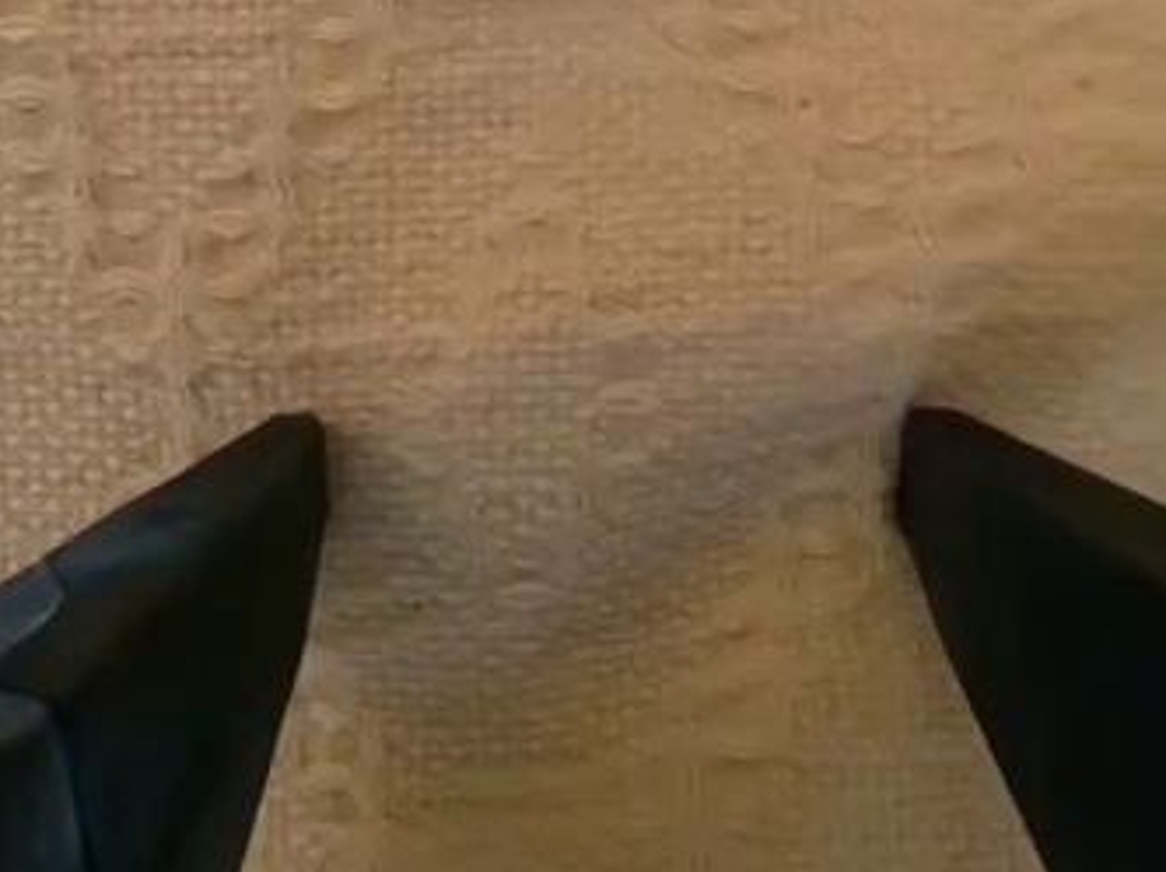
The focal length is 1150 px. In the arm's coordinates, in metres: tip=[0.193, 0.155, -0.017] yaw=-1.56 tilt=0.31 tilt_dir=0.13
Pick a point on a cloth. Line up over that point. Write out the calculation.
Cloth: pixel (558, 36)
Going straight down, the gripper lands at: (620, 471)
Gap right in the image ≈ -0.007 m
Gap up in the image ≈ 0.040 m
Image right, in the arm's axes = (cos(yaw), sin(yaw)) = (cos(-1.56), sin(-1.56)) = (0.011, -1.000)
Image up, in the arm's axes = (-sin(yaw), cos(yaw)) = (1.000, 0.011)
Move = gap right * image right + gap up * image up = -0.007 * (0.011, -1.000) + 0.040 * (1.000, 0.011) = (0.040, 0.007) m
Goal = tip + move = (0.193, 0.155) + (0.040, 0.007) = (0.233, 0.162) m
Length of the move = sqrt(0.040^2 + 0.007^2) = 0.041 m
Lined up before the move (within 0.02 m)? 0.041 >= 0.02, so no
